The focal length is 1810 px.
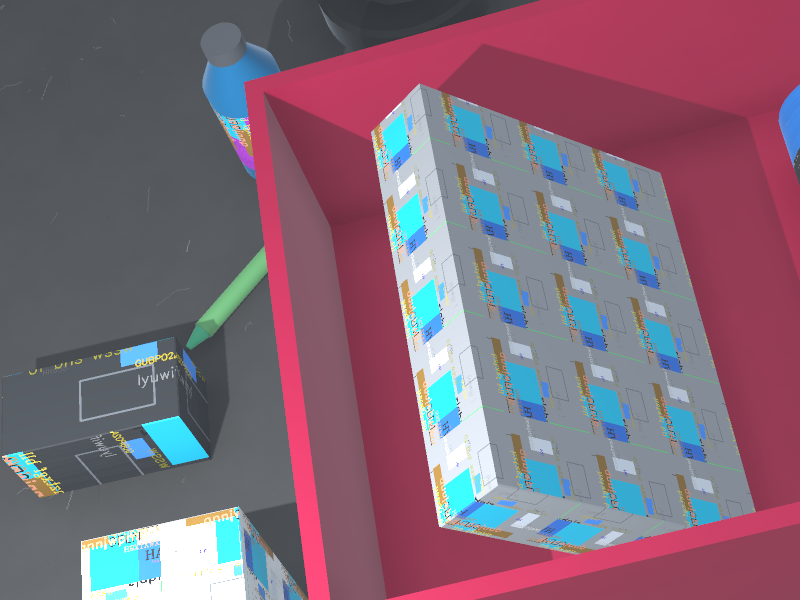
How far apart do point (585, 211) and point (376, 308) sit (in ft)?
0.634

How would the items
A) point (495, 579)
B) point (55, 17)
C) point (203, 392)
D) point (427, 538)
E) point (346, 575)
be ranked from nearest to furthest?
point (495, 579)
point (346, 575)
point (427, 538)
point (203, 392)
point (55, 17)

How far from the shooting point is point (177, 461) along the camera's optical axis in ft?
4.124

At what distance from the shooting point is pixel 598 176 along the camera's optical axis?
120.0 cm

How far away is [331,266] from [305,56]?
22.0 cm

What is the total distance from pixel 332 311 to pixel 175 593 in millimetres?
283

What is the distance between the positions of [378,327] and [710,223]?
0.800ft

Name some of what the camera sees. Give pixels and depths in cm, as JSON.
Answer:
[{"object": "box", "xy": [105, 418], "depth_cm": 122.0}]

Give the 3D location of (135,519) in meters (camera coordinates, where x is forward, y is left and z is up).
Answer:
(1.251, 0.183, -0.152)

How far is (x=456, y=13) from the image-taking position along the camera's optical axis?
1376 mm

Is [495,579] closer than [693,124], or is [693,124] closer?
[495,579]

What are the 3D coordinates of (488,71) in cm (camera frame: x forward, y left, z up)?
(121.4, -5.9, 15.4)

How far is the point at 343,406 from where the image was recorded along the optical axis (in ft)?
3.921

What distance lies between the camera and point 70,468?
124.8 cm

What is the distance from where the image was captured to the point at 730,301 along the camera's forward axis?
4.015 feet

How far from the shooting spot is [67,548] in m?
1.252

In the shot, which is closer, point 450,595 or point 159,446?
point 450,595

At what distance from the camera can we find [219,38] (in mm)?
1275
